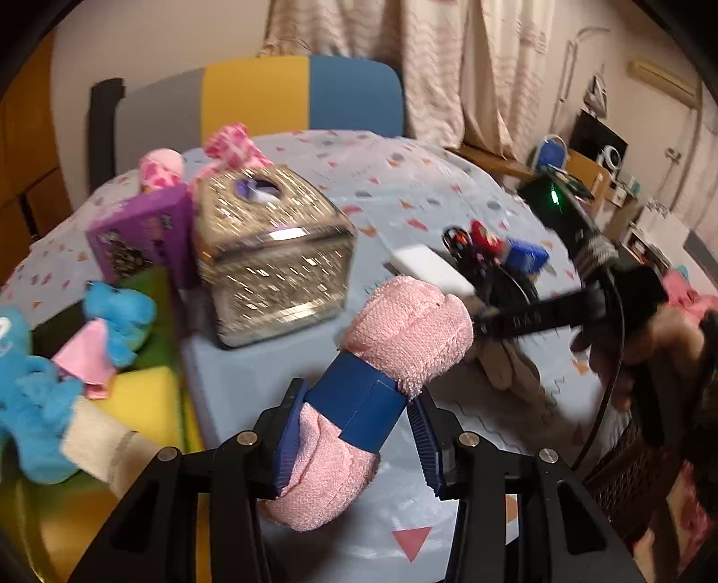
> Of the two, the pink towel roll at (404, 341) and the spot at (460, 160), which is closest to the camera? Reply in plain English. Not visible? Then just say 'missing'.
Closer: the pink towel roll at (404, 341)
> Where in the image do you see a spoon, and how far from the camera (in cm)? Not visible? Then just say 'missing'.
missing
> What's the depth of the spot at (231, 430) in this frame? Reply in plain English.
It's roughly 17.2 cm from the lens.
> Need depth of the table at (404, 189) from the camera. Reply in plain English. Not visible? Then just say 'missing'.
The camera is 51.7 cm from the table at (404, 189).
